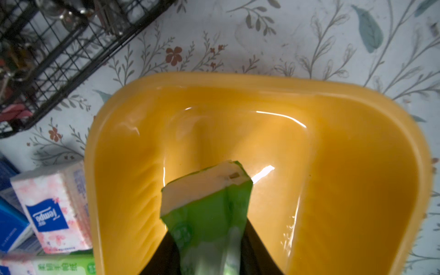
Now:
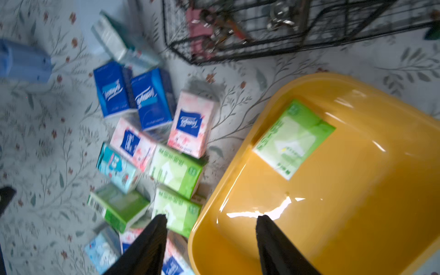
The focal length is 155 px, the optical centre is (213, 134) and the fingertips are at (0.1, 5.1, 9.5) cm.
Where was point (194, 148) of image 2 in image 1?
[76, 242]
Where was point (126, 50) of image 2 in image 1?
out of view
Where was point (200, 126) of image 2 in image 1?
[62, 212]
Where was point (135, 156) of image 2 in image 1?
out of view
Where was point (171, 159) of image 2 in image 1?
[59, 269]
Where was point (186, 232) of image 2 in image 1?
out of view
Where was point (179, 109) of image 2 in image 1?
[24, 207]
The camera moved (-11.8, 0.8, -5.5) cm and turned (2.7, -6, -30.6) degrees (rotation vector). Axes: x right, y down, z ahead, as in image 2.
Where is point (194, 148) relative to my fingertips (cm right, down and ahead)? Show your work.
In image 1: (76, 242)
Lens distortion: small
Corrected for the turn = (76, 242) rotated by (-2.7, 6, 30.6) degrees = (66, 166)
Parallax in x = 66 − 194 = -128 px
Pixels from centre = 66 − 213 = -147 px
Depth = (focal length × move right − pixels from centre × move ahead) ÷ parallax = (155 × (-11.8) − (-147) × (-5.5)) ÷ (-128) = (-1829 − 808.5) ÷ (-128) = -2637.5 ÷ (-128) = 20.6 cm
Right of the camera = (x − centre x) × depth ÷ focal length = (194 − 213) × 20.6 ÷ 155 = -2.5 cm
Down from the camera = (y − centre y) × depth ÷ focal length = (148 − 134) × 20.6 ÷ 155 = 1.9 cm
Offset = (right, down, depth) − fingertips = (-2.5, 1.9, 20.6) − (0.1, 5.1, 9.5) = (-2.6, -3.2, 11.1) cm
If I closed now, would that point be between the fingertips? no
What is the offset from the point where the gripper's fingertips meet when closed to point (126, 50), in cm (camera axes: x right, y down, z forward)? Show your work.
In image 1: out of view, so can't triangulate
Estimated depth ≈ 17.7 cm
Right of the camera ≈ -9.9 cm
Down from the camera ≈ -9.0 cm
Offset = (right, down, depth) − fingertips = (-9.9, -9.0, 17.7) − (0.1, 5.1, 9.5) = (-10.0, -14.1, 8.2) cm
If I closed now, would that point be between the fingertips? no
